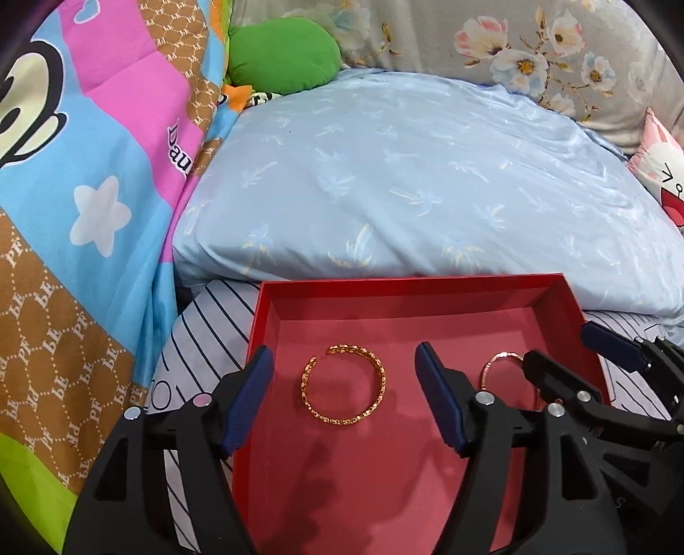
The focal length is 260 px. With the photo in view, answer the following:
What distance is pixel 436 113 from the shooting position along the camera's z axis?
1.372 ft

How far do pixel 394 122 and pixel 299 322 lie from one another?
0.357 meters

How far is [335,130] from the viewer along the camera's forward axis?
347 mm

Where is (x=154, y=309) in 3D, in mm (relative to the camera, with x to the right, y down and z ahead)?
(-181, 31, 207)

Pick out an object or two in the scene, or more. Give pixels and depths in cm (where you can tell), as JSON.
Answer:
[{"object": "gold chain bangle", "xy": [342, 384]}, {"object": "red box", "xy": [555, 294], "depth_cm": 16.8}]

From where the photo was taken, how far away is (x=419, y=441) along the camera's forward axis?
14.3 cm

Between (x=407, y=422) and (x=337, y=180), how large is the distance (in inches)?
8.88

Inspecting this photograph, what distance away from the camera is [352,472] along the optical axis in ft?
0.435

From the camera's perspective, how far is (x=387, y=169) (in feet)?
0.888

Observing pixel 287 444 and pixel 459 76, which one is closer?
pixel 287 444

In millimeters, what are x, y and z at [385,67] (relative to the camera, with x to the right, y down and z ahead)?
(143, -683, 644)

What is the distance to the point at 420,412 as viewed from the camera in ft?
0.510

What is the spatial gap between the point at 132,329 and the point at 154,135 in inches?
7.31

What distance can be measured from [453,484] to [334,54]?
3.026 ft

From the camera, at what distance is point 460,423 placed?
6.6 centimetres

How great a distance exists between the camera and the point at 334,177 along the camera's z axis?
0.260 meters

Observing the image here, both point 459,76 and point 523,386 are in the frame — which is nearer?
point 523,386

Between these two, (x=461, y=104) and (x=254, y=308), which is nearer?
(x=254, y=308)
